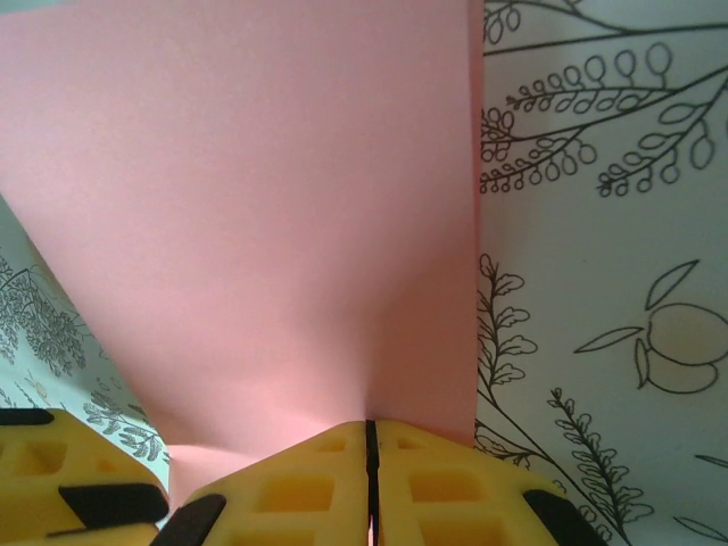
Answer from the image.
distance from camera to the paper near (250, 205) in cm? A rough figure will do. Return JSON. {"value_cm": 8}
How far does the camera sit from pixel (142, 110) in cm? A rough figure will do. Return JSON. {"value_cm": 7}
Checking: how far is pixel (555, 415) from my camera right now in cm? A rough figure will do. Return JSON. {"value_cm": 7}
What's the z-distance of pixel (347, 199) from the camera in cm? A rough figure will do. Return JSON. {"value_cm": 7}
